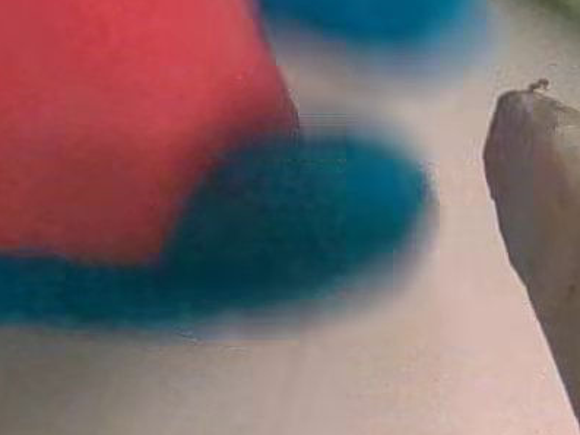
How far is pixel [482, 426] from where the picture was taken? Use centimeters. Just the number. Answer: 19.1
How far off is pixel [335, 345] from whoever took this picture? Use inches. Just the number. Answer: 7.4
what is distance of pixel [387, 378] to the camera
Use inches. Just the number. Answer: 7.4
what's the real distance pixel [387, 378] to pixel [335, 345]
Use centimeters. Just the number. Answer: 1.1
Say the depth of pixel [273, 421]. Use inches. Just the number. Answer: 7.1
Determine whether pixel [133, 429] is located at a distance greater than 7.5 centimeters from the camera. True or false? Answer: True.
